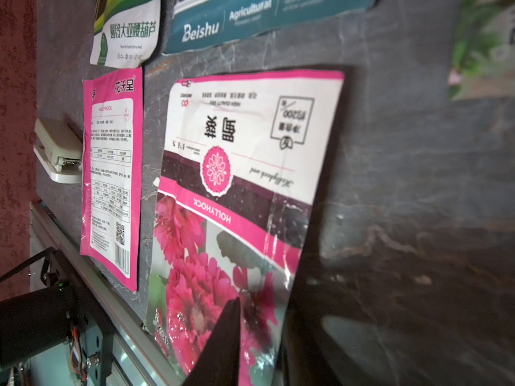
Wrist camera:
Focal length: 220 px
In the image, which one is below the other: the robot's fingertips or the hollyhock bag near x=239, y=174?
The robot's fingertips
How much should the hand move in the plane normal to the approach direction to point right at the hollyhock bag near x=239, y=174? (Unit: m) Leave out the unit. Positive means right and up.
-0.01, 0.05
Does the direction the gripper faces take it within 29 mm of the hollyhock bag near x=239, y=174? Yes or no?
No
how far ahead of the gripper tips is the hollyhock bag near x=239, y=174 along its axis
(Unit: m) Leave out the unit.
0.03
